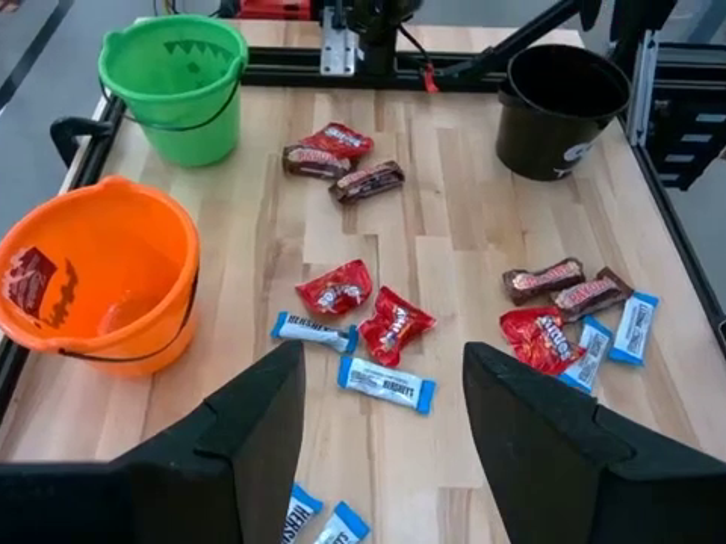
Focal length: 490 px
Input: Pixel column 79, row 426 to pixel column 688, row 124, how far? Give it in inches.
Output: 37
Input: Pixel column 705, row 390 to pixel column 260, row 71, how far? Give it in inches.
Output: 27
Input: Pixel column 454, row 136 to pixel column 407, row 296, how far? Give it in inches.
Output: 11
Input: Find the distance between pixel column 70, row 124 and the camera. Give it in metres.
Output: 0.62
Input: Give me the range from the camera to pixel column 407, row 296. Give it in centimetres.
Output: 55
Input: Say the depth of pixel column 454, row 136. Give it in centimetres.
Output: 70
